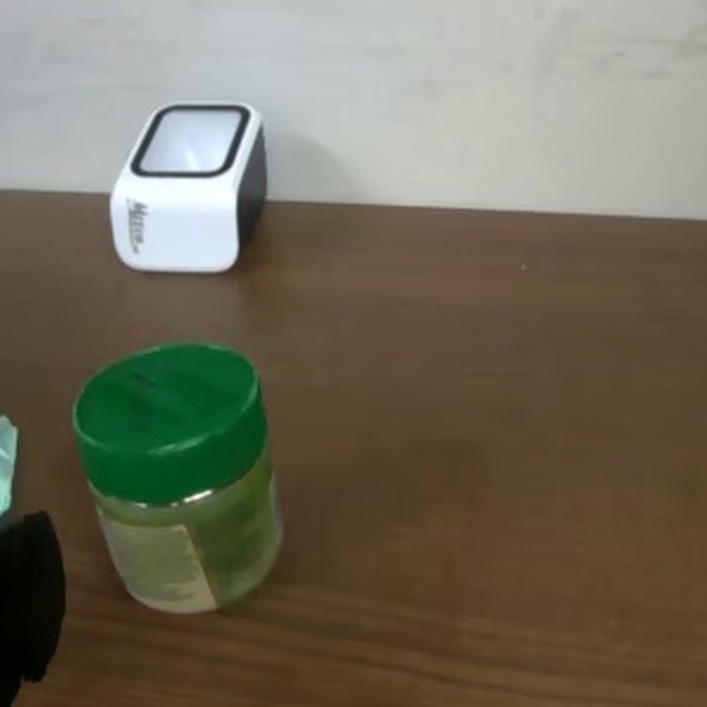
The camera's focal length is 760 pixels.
Edge to edge, the green-lidded jar spans 0.061 m.
The distance from the camera to the green-lidded jar comes out to 0.264 m.
Along its longest axis, the green-lidded jar measures 0.100 m.
